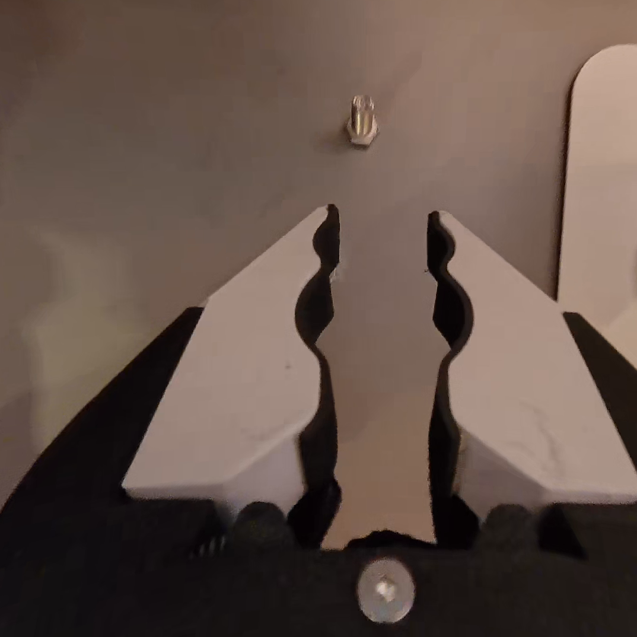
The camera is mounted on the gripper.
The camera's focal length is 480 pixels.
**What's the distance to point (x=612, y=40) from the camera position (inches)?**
8.4 in.

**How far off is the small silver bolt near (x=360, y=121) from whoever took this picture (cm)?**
20.9 cm.

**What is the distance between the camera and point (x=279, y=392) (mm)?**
80 mm.

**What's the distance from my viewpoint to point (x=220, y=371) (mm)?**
85 mm.

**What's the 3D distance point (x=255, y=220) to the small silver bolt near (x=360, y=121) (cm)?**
7.1 cm.

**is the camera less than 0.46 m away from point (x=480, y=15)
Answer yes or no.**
Yes.

